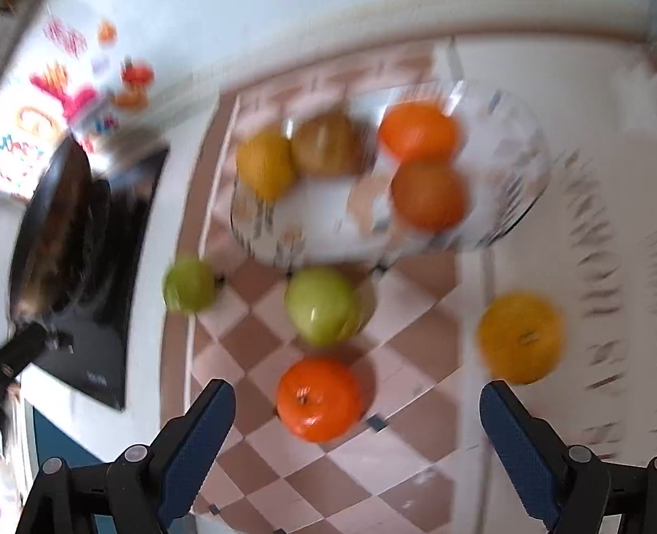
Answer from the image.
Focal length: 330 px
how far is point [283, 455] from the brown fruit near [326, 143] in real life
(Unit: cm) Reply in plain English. It's about 25.3 centimeters.
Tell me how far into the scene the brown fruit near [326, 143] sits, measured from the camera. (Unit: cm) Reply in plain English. It's about 24.3 centimeters away.
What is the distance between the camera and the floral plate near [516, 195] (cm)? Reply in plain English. 21.5 centimeters from the camera.
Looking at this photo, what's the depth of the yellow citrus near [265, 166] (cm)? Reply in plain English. Roughly 26.6 centimeters from the viewpoint.
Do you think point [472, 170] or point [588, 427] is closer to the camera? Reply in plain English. Point [588, 427] is nearer the lens.
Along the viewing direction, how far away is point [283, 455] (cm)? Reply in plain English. The depth is 24.8 centimeters.
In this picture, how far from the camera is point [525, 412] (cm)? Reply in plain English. Its depth is about 7.7 centimeters.
